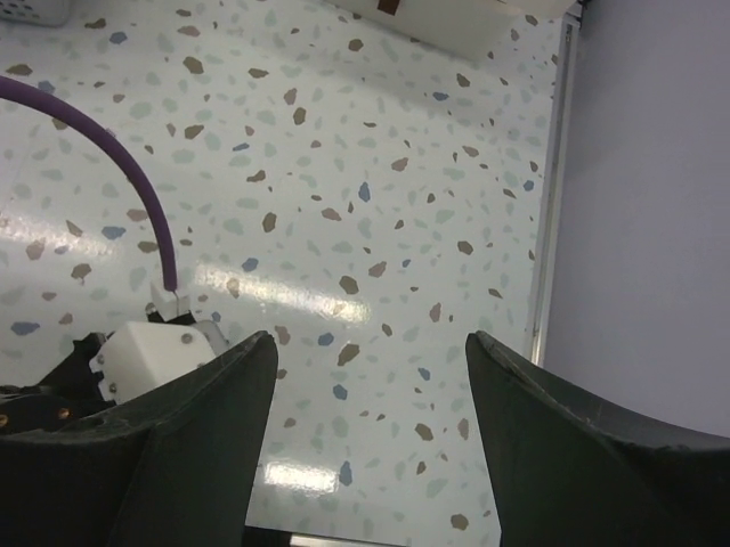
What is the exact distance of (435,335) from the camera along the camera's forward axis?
0.459 metres

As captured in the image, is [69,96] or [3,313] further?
[69,96]

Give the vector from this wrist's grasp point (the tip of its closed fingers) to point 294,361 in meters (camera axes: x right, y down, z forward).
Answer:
(-0.072, 0.058, 0.268)

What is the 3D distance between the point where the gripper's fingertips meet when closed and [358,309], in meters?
0.293

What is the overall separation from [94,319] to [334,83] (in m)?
0.329

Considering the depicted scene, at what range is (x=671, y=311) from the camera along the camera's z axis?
39.0cm

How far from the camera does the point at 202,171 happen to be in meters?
0.425

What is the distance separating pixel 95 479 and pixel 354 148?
449 millimetres

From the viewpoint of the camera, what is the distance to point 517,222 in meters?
0.510

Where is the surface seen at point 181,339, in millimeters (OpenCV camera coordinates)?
(-106, 32, 247)

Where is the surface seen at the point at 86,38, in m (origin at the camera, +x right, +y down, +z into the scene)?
(-0.271, -0.228, 0.417)

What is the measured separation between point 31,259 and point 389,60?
40.3cm

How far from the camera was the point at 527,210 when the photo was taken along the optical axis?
51.7 cm

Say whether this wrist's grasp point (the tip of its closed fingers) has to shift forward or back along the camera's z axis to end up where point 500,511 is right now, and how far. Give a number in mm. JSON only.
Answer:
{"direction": "back", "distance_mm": 43}

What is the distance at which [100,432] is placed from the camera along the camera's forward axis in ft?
0.205

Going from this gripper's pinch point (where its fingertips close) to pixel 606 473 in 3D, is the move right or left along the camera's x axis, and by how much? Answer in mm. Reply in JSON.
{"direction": "right", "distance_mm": 32}

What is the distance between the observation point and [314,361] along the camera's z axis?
1.383 ft

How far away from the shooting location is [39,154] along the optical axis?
389 millimetres

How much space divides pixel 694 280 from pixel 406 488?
315mm

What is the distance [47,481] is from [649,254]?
0.487 metres

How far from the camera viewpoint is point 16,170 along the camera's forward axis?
38.2cm

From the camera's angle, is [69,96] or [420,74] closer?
[69,96]

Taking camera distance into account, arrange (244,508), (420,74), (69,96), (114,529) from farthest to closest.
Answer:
(420,74), (69,96), (244,508), (114,529)

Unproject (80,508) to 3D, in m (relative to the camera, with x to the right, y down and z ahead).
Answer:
(-0.036, 0.028, 0.054)

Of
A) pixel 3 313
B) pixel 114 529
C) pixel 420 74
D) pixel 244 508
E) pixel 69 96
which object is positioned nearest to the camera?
pixel 114 529

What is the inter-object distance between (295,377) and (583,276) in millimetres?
337
